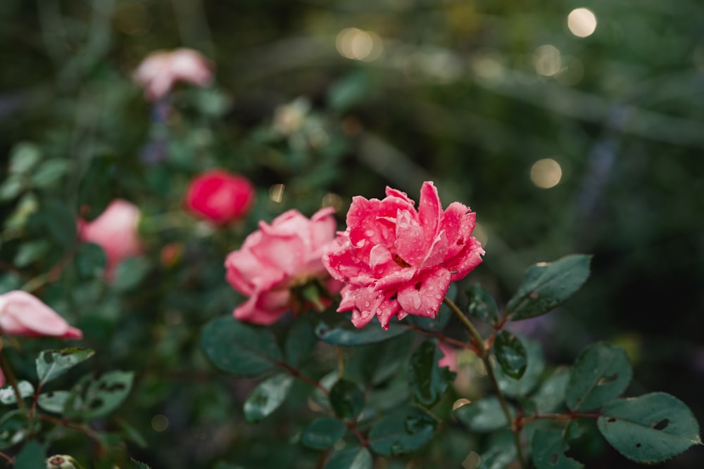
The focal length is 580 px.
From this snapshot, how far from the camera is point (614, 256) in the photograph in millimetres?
1230

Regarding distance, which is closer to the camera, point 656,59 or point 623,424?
point 623,424

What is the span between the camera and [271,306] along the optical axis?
1.53 ft

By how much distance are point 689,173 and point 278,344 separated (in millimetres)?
1173

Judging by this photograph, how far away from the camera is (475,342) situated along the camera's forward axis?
1.30 feet

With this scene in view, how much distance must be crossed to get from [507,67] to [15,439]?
4.00 feet

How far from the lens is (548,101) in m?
1.23

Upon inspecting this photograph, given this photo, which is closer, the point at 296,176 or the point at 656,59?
the point at 296,176

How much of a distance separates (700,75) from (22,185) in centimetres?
114

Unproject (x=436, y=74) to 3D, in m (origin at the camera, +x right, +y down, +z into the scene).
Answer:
(0.19, -0.36, 1.30)

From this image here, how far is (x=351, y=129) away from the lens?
105 cm

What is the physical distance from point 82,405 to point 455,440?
1.25 feet

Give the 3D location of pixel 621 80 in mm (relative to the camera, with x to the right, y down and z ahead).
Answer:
(580, -331, 1235)

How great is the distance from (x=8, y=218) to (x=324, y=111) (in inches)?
32.4

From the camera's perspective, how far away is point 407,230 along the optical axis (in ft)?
1.12

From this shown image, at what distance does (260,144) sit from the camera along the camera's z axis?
92 centimetres

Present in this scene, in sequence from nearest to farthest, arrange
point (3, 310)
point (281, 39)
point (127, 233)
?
point (3, 310) → point (127, 233) → point (281, 39)

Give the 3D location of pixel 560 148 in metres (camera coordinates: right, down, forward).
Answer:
(0.46, -0.19, 1.28)

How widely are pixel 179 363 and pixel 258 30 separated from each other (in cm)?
113

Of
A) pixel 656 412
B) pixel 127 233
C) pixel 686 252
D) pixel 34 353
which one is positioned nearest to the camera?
pixel 656 412

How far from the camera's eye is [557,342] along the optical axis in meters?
1.08

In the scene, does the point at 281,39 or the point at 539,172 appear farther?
the point at 281,39

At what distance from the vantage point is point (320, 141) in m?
0.88
